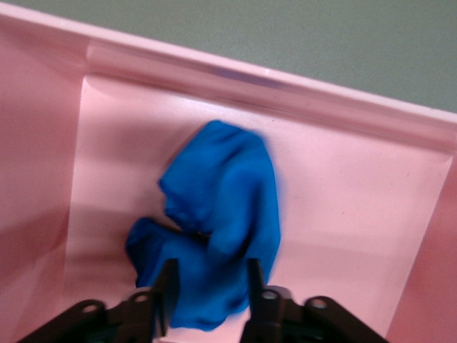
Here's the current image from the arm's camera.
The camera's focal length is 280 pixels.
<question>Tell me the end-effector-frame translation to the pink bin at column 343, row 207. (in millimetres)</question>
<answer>102 millimetres to the right, 25 millimetres up, 59 millimetres forward</answer>
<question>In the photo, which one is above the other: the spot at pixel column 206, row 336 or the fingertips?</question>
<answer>The fingertips</answer>
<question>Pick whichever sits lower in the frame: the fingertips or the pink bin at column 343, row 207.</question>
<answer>The fingertips</answer>
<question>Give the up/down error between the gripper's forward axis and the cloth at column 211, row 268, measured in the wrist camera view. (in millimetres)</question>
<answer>3 millimetres up</answer>
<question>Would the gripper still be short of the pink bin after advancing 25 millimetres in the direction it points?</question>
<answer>Yes</answer>
